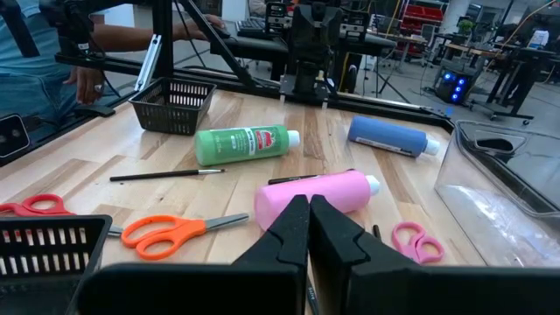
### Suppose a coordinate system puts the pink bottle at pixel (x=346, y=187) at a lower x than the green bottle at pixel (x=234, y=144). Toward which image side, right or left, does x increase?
left

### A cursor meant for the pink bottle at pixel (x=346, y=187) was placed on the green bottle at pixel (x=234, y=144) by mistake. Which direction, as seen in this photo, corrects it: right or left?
right

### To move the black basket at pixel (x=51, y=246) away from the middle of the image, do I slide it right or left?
left

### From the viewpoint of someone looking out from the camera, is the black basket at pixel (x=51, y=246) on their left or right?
left

